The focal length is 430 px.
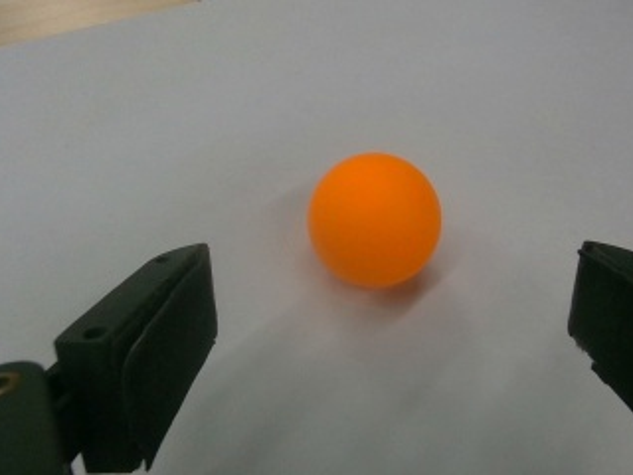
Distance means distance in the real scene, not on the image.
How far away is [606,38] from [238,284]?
0.261 m

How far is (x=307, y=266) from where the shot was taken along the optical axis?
0.142 metres

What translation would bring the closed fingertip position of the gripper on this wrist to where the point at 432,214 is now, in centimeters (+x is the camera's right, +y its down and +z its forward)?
(1.3, -1.4, 0.5)

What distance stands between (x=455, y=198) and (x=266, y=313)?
8.4cm

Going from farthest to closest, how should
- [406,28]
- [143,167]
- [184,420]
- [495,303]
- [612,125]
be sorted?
1. [406,28]
2. [612,125]
3. [143,167]
4. [495,303]
5. [184,420]

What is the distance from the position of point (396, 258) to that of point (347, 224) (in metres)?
0.017

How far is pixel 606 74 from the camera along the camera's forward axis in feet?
0.721

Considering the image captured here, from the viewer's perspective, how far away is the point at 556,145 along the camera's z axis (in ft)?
0.602

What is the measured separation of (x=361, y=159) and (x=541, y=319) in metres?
0.078

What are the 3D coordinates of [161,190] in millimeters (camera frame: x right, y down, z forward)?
(-55, -17, 158)

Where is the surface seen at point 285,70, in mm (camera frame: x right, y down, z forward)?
(-14, -79, 204)

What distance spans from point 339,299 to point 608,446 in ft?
0.282

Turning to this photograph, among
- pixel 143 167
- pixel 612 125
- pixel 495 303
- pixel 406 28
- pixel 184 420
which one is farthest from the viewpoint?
pixel 406 28

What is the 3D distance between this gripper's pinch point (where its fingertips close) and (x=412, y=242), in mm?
10

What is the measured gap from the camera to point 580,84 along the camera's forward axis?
0.697 ft

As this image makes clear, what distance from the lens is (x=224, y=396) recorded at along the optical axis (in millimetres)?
118

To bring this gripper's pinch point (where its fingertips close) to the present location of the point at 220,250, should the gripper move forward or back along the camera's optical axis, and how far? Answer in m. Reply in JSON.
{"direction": "forward", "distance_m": 0.032}

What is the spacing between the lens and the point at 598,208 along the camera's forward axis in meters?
0.163

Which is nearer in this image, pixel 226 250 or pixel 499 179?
pixel 226 250

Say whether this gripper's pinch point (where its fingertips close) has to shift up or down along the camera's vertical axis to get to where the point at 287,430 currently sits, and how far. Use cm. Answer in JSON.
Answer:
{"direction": "down", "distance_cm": 4.3}

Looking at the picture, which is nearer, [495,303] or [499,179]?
[495,303]

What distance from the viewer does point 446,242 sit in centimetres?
15.0

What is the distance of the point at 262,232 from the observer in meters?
0.149

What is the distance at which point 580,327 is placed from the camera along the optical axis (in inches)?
2.94

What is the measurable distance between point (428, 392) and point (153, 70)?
17.7 centimetres

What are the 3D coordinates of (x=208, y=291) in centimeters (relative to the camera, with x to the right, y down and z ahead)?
(-2.3, 1.2, 9.5)

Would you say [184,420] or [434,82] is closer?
[184,420]
